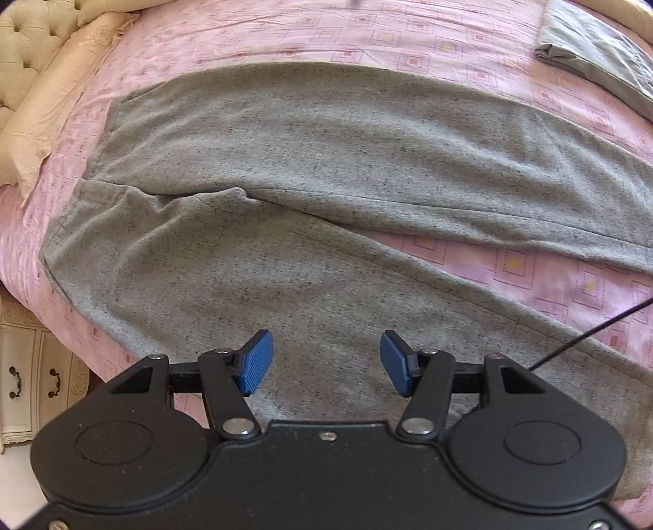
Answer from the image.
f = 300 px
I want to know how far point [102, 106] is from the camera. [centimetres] 41.5 cm
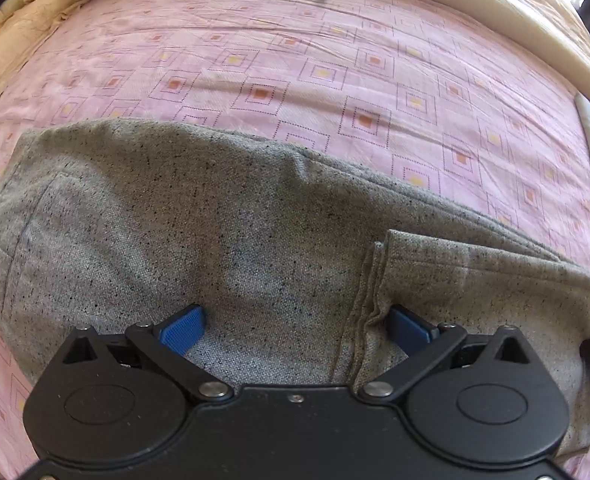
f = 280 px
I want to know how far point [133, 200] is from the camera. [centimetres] 15.0 cm
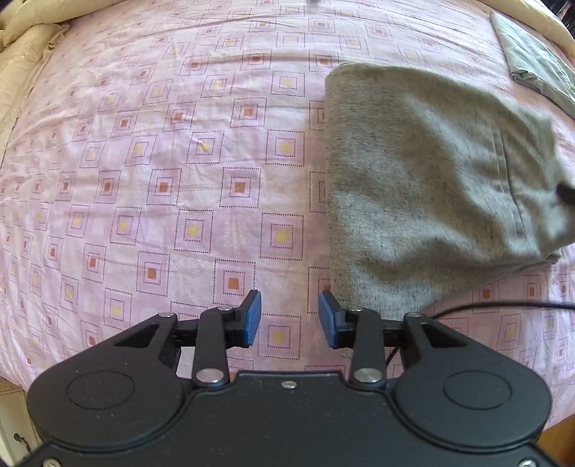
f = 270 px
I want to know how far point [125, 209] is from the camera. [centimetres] 23.1 cm
